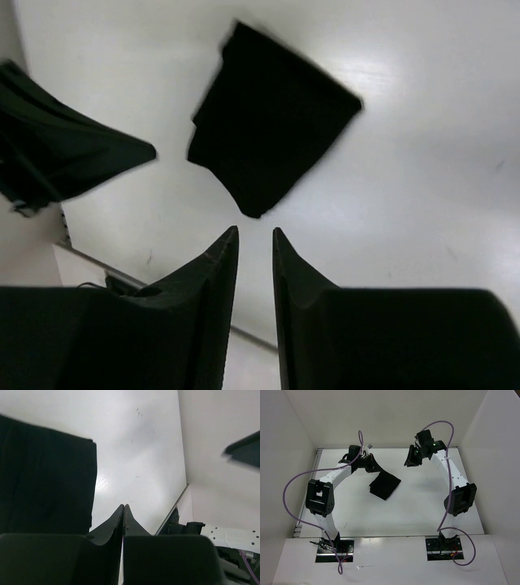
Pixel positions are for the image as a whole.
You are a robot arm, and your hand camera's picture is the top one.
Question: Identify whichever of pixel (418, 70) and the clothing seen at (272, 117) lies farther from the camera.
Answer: The clothing seen at (272, 117) is farther.

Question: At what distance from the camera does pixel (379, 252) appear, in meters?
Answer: Roughly 0.368 m from the viewpoint.

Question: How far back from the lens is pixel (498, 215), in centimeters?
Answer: I'd estimate 29.8 cm.

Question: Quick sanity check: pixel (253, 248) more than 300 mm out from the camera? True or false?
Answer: True.

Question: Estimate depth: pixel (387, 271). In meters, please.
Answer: Looks like 0.371 m.

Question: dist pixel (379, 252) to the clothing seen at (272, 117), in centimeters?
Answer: About 19.8 cm.

